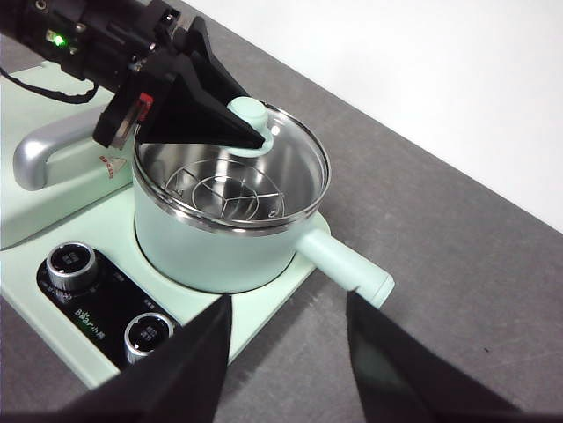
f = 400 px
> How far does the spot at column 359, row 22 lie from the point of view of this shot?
634 mm
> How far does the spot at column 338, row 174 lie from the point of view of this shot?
567 mm
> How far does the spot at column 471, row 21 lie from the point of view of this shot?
546 mm
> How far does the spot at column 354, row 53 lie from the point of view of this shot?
661 mm
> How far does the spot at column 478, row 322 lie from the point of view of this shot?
455 mm
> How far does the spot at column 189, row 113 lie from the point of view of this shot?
266 mm
